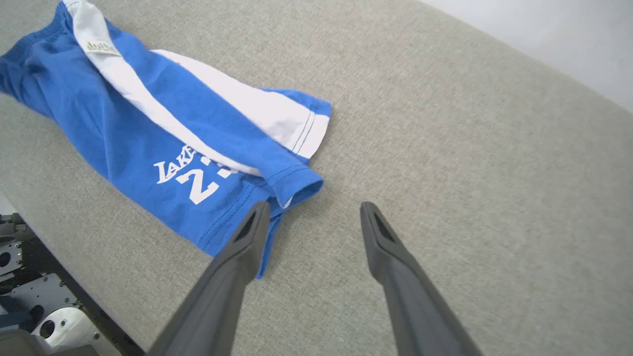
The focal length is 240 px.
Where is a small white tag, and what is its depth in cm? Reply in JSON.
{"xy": [102, 47], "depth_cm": 21.2}
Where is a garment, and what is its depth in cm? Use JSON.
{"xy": [201, 142], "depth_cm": 18.9}
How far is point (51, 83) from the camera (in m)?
0.20
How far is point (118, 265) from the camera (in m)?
0.20
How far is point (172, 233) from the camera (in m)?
0.20
